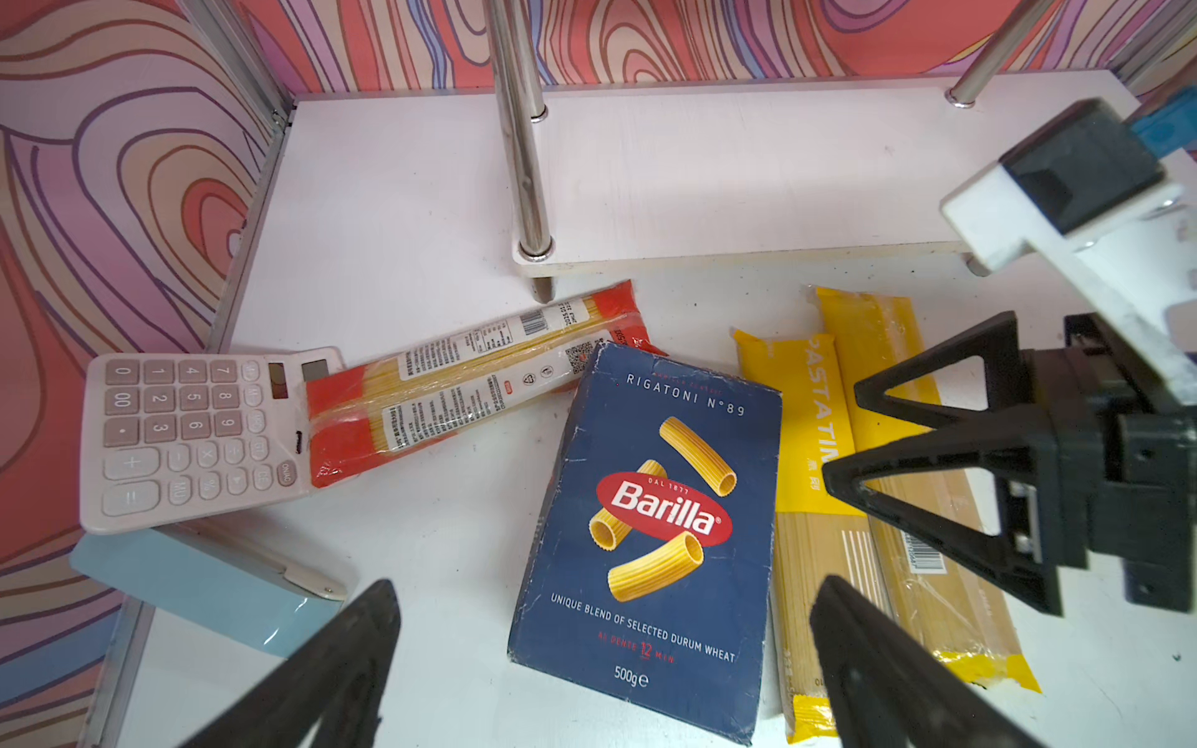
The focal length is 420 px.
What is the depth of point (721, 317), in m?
0.408
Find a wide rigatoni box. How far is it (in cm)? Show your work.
Location: (650, 562)
Edge pixels: (543, 507), (770, 568)
Span in pixels = √((770 - 543)² + (568 - 507)²) = 235 px
True span ≈ 14.3 cm
Depth = focal length × true span / span in pixels = 420 × 14.3 / 235 = 25.6 cm
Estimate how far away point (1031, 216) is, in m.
0.141
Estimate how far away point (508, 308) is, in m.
0.405
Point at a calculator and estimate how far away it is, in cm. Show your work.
Location: (193, 445)
Edge pixels: (209, 355), (213, 513)
Span in pixels = √((213 - 209)² + (513 - 355)²) = 158 px
True span ≈ 11.6 cm
Depth = focal length × true span / span in pixels = 420 × 11.6 / 158 = 30.8 cm
